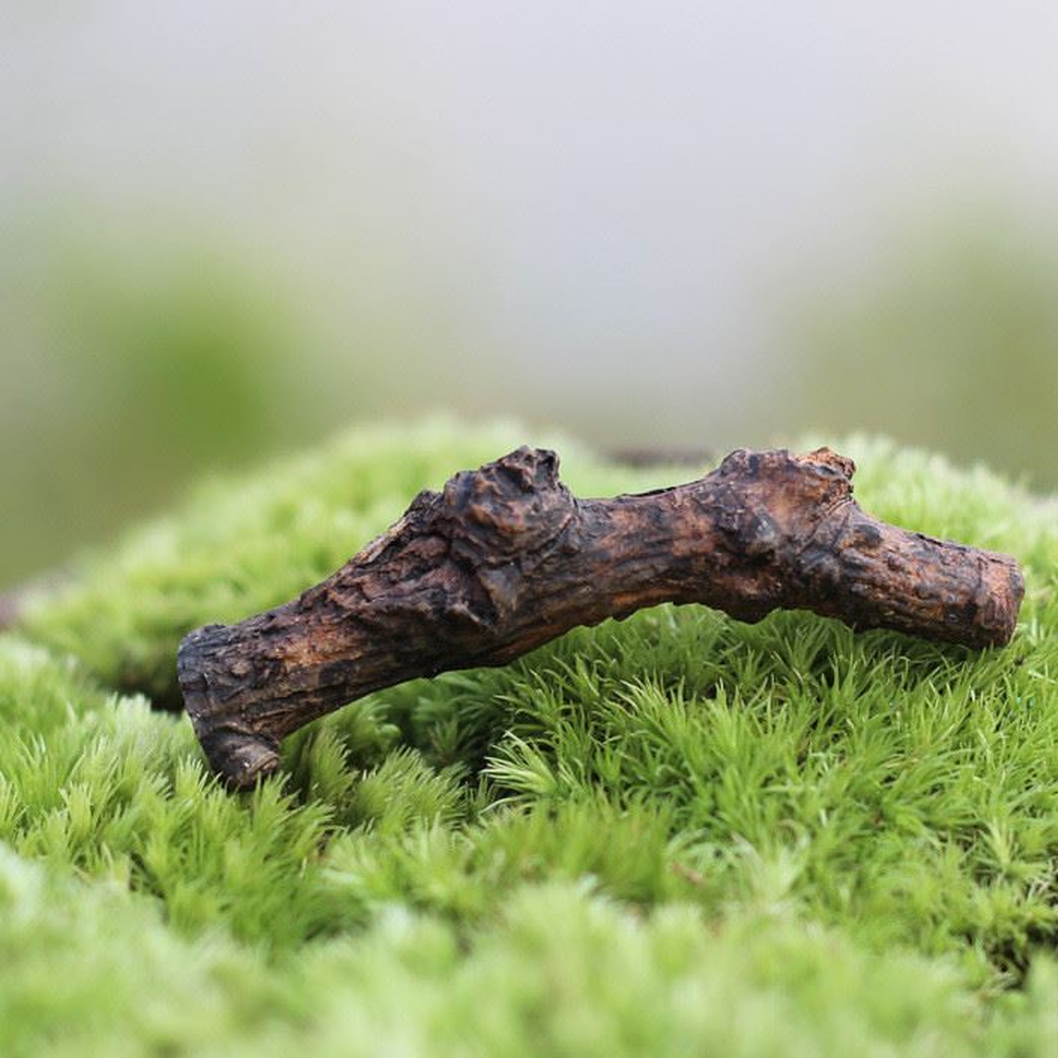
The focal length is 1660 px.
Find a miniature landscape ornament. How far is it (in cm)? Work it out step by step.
Position in the image: (568, 580)
Edges: (178, 658), (1007, 556)
Apparent size = √((1007 - 178)² + (658 - 556)²) = 835 px
True size ≈ 7.7 cm
Distance = focal length · true size / apparent size = 1660 · 7.7 / 835 = 15.3 cm
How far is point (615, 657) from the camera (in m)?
0.163
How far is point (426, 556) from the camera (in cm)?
15.1
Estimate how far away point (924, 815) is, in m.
0.146
